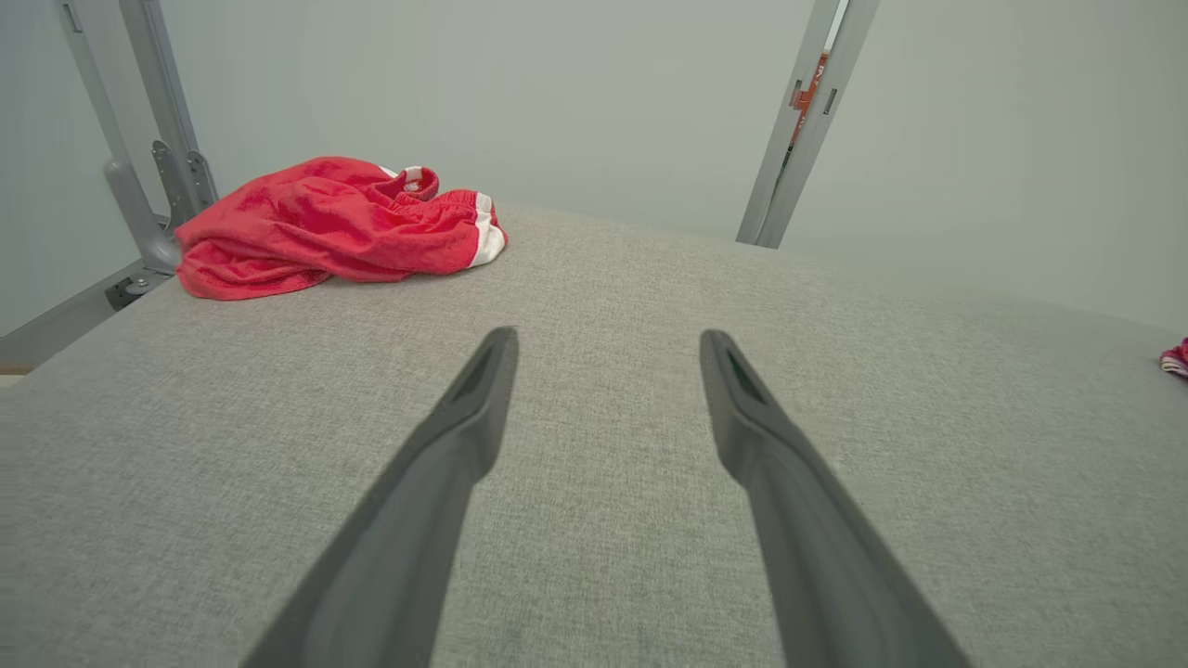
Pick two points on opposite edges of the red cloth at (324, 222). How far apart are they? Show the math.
Real span ≈ 22.5 cm
Endpoints: (180, 240), (492, 203)
Span in the image = √((492 − 180)² + (240 − 203)²) = 314 px
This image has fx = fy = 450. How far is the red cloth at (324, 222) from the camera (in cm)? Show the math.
Distance = focal length × real span / span in the image = 450 × 22.5 / 314 = 32.2 cm
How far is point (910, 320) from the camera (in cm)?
36.0
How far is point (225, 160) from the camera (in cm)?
79.4
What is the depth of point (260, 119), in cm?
74.7
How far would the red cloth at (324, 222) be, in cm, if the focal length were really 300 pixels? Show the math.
Distance = focal length × real span / span in the image = 300 × 22.5 / 314 = 21.5 cm
